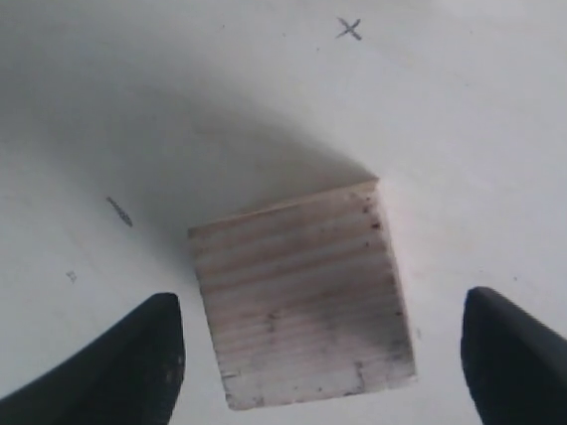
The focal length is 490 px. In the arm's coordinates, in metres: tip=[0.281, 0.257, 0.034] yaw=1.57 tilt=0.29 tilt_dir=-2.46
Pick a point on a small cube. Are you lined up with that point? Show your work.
Small cube: at (299, 283)
Going straight down, the gripper lands at: (325, 322)
Error right in the picture ≈ -0.007 m
Error up in the picture ≈ 0.010 m
Picture right, in the arm's axes = (cos(yaw), sin(yaw)) = (cos(1.57), sin(1.57)) = (0.001, 1.000)
Picture up, in the arm's axes = (-sin(yaw), cos(yaw)) = (-1.000, 0.001)
Move = error right × picture right + error up × picture up = -0.007 × (0.001, 1.000) + 0.010 × (-1.000, 0.001) = (-0.010, -0.007) m
New position = tip + move = (0.281, 0.257) + (-0.010, -0.007) = (0.271, 0.250) m
Distance to move = √((-0.010)² + (-0.007)²) = 0.012 m
Lined up (within 0.02 m)? 0.012 < 0.02, so yes
